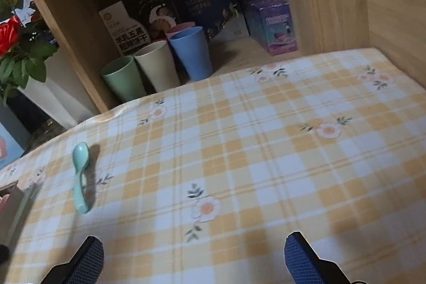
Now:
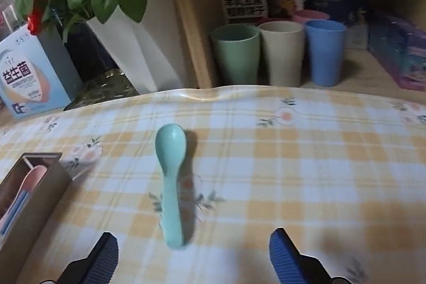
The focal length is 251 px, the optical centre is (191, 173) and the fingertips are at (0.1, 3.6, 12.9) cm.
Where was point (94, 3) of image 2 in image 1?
[16, 76]
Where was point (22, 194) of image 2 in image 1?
out of view
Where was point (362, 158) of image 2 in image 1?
[210, 119]
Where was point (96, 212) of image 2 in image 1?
[44, 210]
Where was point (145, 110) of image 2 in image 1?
[69, 139]
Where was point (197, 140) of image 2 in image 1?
[99, 148]
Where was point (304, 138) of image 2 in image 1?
[168, 122]
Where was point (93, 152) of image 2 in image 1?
[40, 177]
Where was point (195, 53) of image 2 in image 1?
[90, 90]
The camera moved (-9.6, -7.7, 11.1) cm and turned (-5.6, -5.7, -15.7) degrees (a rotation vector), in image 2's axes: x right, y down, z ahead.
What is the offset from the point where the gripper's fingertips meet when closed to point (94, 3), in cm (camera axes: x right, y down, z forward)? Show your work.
Match in image 1: (16, 76)
Lens distortion: too large to triangulate
Depth ≈ 21.2 cm
Right of the camera ≈ -10.5 cm
Down from the camera ≈ -18.6 cm
From the fingertips = (right, down, depth) - fingertips = (-10.5, -18.6, 21.2) - (0.1, 3.6, 12.9) = (-10.6, -22.2, 8.3) cm
Would the fingertips close on that exact spot? no
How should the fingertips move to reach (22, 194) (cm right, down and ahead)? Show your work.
Match in image 1: out of view, so can't triangulate
Depth ≈ 27.1 cm
Right of the camera ≈ -22.0 cm
Down from the camera ≈ 2.7 cm
From the fingertips = (right, down, depth) - fingertips = (-22.0, 2.7, 27.1) - (0.1, 3.6, 12.9) = (-22.1, -0.9, 14.2) cm
Would the fingertips close on that exact spot? no
